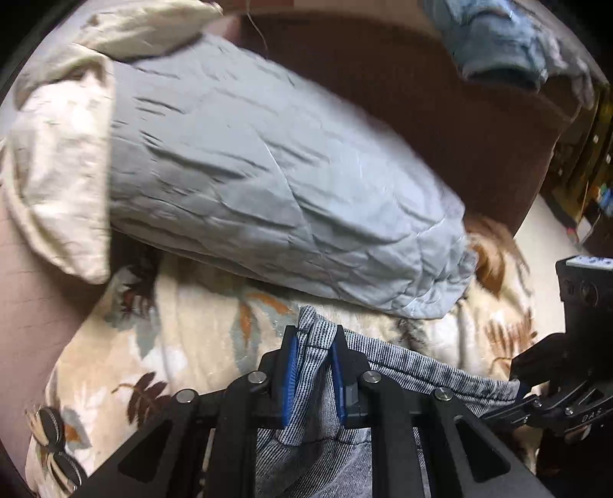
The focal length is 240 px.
Q1. Looking at this photo, what's the depth of the spot at (195, 333)? No need to be exact.
A1. 10 inches

Q2. What is the distance between the camera and the spot at (166, 278)? No need to be exact.
A2. 10 inches

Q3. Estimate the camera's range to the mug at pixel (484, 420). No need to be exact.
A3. not in frame

